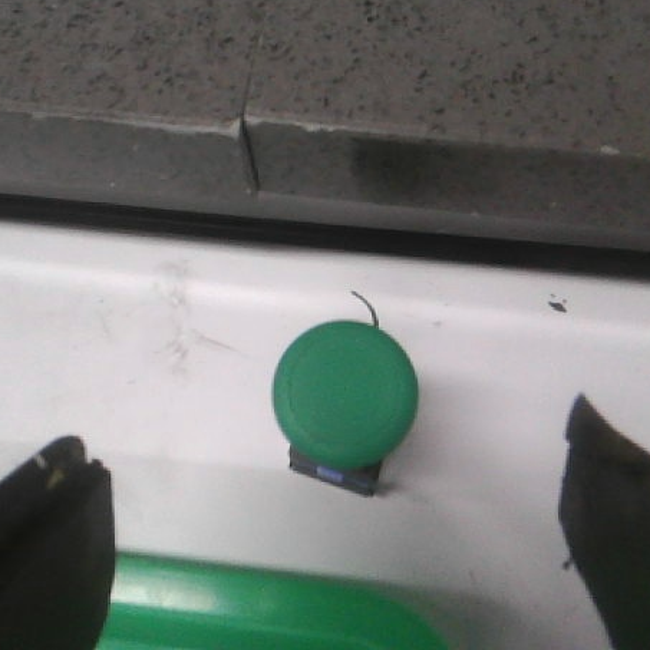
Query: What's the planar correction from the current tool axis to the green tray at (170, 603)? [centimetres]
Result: left by 4.5, down by 8.3
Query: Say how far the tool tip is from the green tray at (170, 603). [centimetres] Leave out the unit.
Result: 11.1
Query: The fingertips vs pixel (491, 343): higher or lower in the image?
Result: lower
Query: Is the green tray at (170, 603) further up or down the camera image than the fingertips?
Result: down
